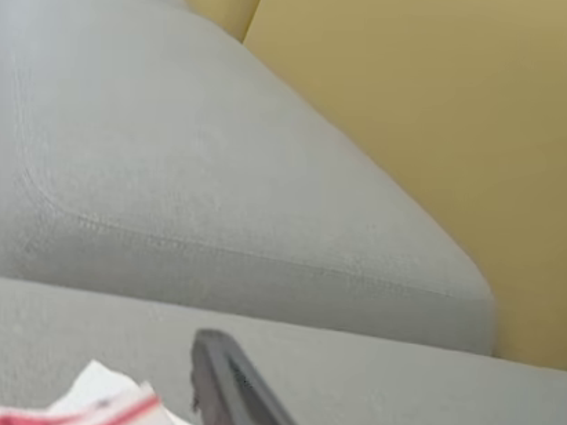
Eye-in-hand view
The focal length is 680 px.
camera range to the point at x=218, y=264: 0.64 m
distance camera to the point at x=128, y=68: 0.92 m
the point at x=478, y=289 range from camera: 0.83 m
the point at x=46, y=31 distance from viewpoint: 0.98 m
